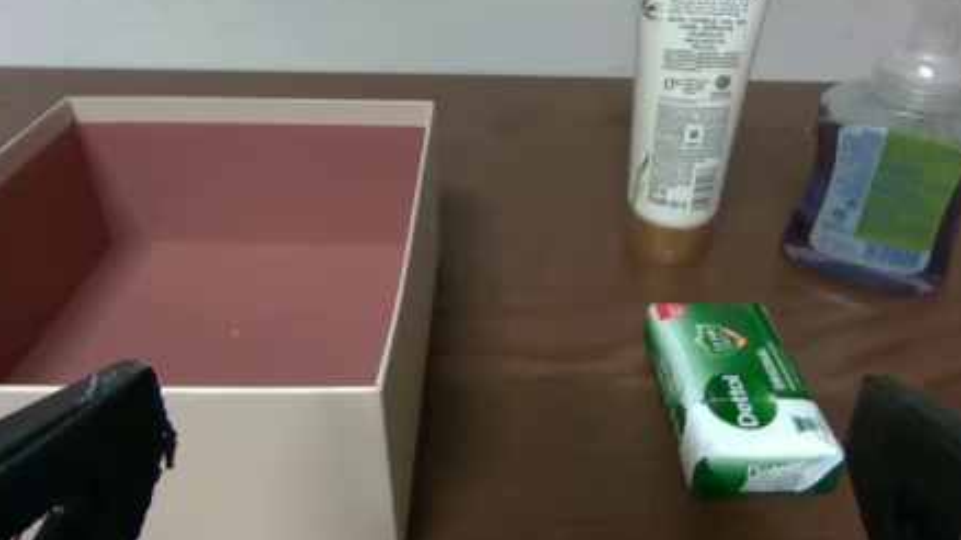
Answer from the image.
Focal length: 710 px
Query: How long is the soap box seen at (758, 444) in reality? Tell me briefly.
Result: 0.083 m end to end.
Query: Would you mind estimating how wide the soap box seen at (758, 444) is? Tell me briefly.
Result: Probably around 0.055 m.
